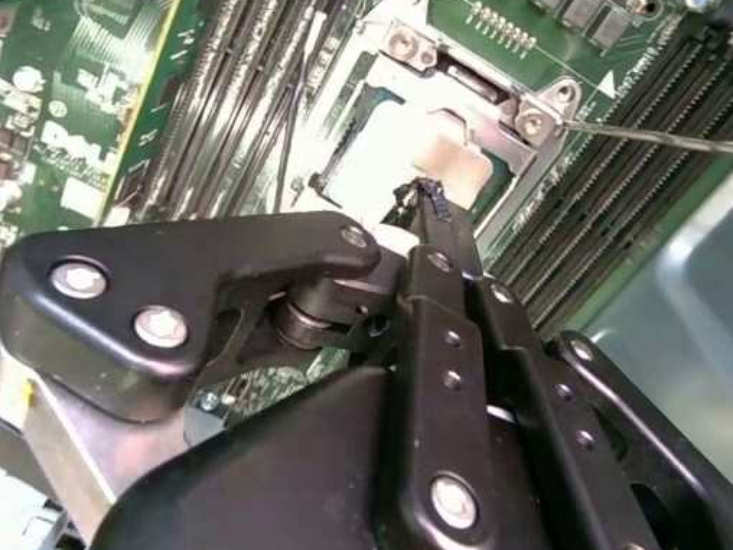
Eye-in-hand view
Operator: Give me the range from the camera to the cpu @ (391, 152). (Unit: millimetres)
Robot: Close to 182 millimetres.
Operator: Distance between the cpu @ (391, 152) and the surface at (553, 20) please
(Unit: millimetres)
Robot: Around 62 millimetres, point to point.
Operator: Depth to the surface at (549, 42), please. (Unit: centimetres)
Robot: Estimated at 16.8 centimetres.
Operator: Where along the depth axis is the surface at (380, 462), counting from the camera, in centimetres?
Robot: Approximately 7.3 centimetres.
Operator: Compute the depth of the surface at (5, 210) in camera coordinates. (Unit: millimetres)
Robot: Its depth is about 211 millimetres.
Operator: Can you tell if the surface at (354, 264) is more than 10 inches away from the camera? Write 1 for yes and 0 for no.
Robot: 0
